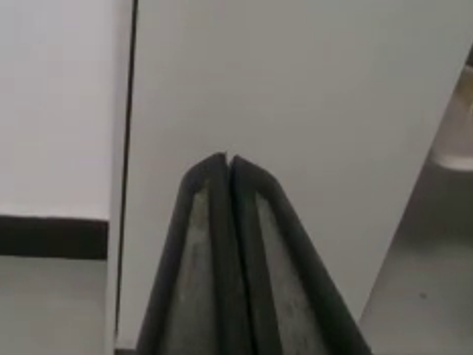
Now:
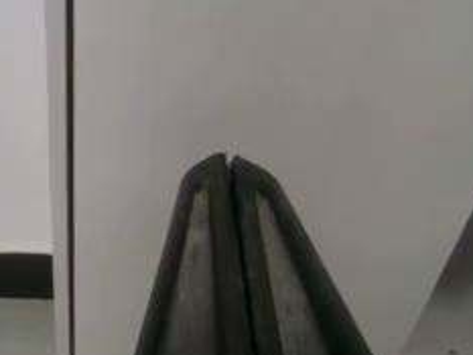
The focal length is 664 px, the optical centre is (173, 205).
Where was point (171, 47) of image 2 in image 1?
[210, 37]
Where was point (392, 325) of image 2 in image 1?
[368, 253]
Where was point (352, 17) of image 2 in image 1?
[333, 17]
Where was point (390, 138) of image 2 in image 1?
[362, 104]
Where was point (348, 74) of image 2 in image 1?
[331, 56]
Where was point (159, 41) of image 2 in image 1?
[202, 32]
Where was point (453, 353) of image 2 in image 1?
[423, 296]
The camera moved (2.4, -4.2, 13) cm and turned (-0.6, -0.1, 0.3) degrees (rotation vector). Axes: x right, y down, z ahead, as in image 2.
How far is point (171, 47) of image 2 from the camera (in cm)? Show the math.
Same point in image 1: (210, 37)
Lens distortion: small
Corrected for the turn = (210, 37) rotated by (0.6, 0.1, -0.3) degrees = (210, 29)
Disparity in x = 210 − 171 = 39 px
Pixels from centre = 210 − 173 = 37 px
Depth = (focal length × move right − pixels from centre × move ahead) ÷ disparity = (664 × 2.4 − 37 × 13) ÷ 39 = (1593.6 − 481) ÷ 39 = 1112.6 ÷ 39 = 28.5 cm
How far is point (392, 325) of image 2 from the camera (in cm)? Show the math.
Same point in image 1: (368, 253)
Lens distortion: small
Corrected for the turn = (368, 253) rotated by (0.6, 0.1, -0.3) degrees = (369, 245)
Disparity in y = 245 − 325 = -80 px
Pixels from centre = 245 − 205 = 40 px
Depth = (focal length × move down − pixels from centre × move ahead) ÷ disparity = (664 × (-4.2) − 40 × 13) ÷ (-80) = (-2788.8 − 520) ÷ (-80) = -3308.8 ÷ (-80) = 41.4 cm
